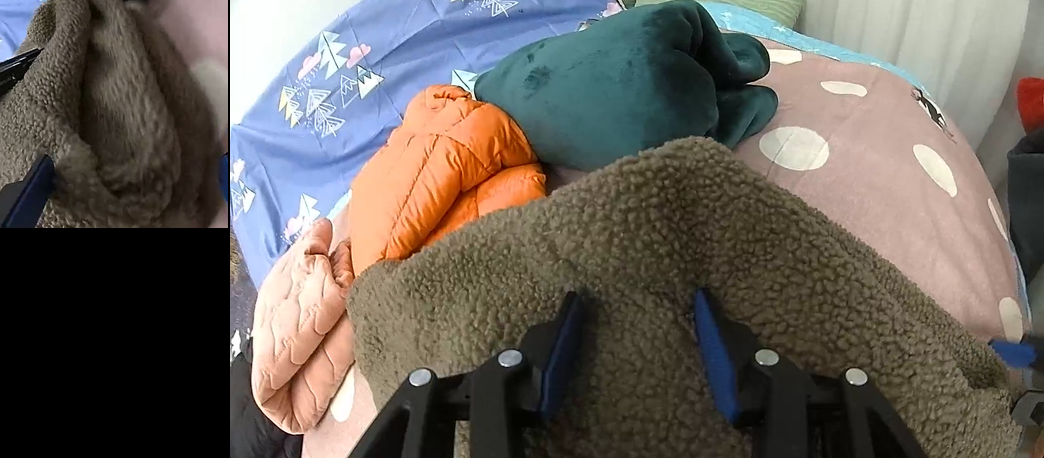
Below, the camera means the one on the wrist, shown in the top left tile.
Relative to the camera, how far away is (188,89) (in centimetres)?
17.3

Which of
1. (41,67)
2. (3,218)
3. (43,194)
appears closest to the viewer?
(3,218)

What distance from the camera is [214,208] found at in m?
0.140

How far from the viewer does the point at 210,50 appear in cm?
18.9

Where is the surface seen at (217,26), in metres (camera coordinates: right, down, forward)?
(0.082, -0.070, 0.191)

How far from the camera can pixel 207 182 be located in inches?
5.93

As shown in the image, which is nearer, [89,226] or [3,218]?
[3,218]

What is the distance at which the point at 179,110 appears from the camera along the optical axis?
16.2 cm

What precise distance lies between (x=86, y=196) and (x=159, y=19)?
0.220m

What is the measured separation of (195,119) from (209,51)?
62 mm

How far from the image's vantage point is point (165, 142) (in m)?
0.129

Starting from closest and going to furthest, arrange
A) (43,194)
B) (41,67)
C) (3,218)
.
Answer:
1. (3,218)
2. (43,194)
3. (41,67)

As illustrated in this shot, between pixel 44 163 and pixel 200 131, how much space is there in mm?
98

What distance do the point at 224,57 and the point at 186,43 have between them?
1.90 inches

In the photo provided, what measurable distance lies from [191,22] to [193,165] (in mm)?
139

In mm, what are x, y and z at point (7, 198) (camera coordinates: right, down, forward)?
(-37, 30, 82)

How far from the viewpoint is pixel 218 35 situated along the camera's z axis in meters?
0.187

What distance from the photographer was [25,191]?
0.288 ft

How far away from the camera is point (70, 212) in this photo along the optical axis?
4.58 inches

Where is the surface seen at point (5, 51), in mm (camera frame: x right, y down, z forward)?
(-576, -311, 1271)

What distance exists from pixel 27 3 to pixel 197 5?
44.86 inches

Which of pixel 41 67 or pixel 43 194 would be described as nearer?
pixel 43 194
